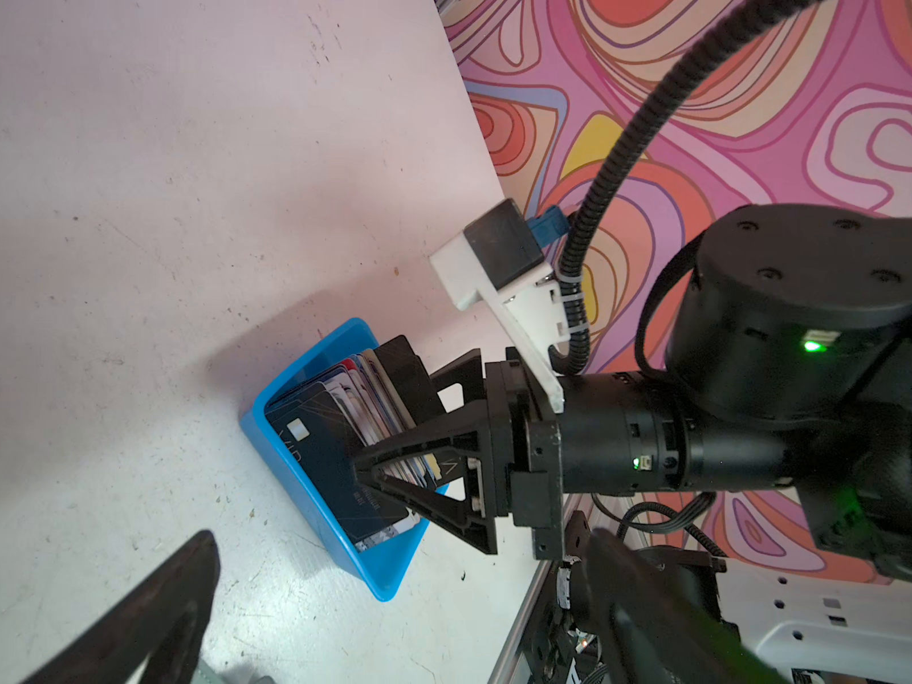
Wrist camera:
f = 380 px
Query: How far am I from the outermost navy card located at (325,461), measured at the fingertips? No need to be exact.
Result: approximately 13 cm
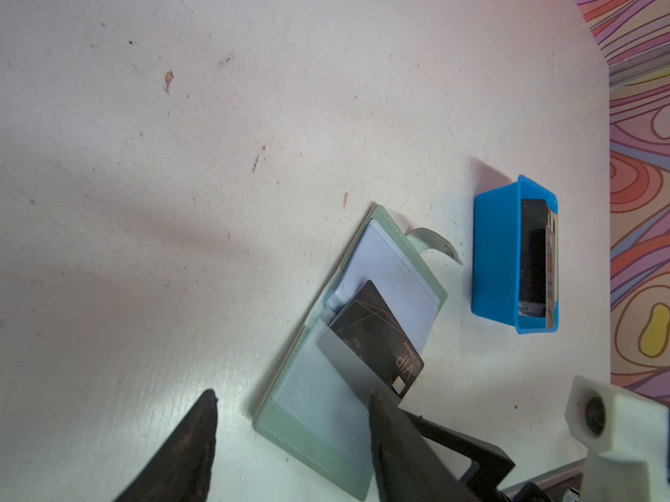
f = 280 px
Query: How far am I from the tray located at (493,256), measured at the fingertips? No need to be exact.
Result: approximately 25 cm
